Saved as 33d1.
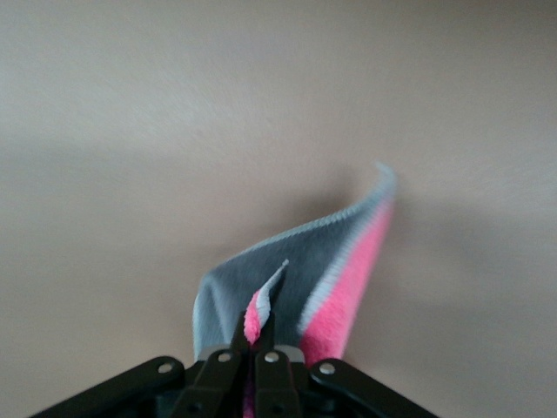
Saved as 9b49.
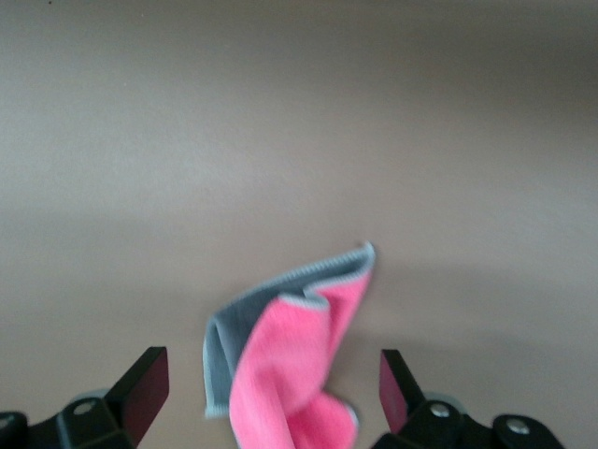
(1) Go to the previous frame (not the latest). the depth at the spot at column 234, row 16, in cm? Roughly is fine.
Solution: 21
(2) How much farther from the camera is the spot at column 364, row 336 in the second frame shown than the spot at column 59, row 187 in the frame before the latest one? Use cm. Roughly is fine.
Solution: 7
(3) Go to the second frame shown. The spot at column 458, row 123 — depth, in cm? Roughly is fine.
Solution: 29
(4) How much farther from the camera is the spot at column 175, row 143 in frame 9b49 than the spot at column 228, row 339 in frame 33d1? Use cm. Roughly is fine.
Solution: 11
